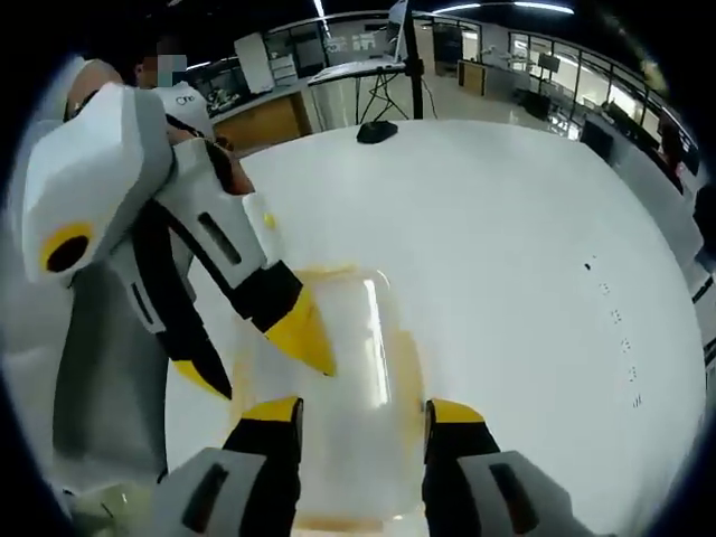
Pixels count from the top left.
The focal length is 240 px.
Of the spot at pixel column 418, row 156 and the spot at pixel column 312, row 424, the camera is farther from the spot at pixel column 418, row 156.
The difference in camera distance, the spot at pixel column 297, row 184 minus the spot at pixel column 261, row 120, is -98 centimeters.
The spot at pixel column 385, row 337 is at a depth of 22 centimeters.
